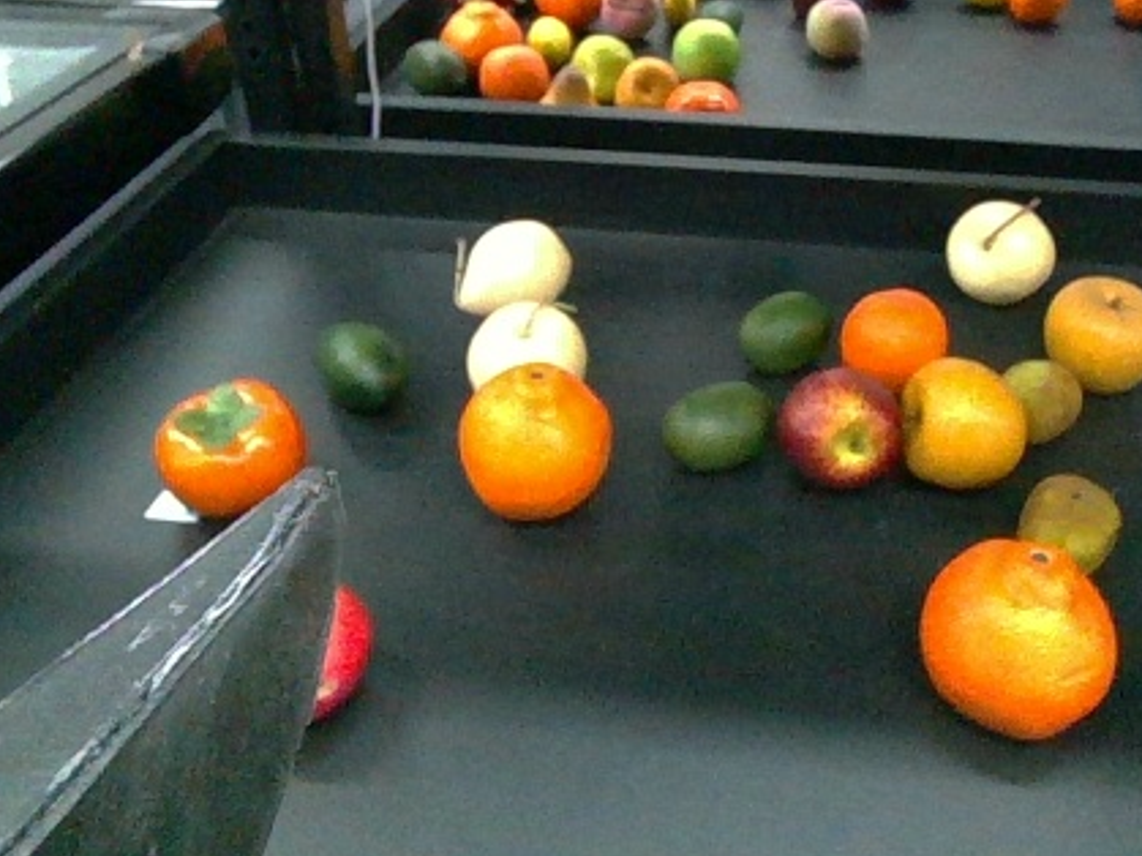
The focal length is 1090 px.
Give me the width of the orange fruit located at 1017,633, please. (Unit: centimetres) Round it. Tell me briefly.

Best guess: 10 centimetres.

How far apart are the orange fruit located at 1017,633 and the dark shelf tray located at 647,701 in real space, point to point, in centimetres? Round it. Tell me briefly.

About 20 centimetres.

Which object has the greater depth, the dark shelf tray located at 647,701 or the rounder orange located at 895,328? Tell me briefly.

Farther: the rounder orange

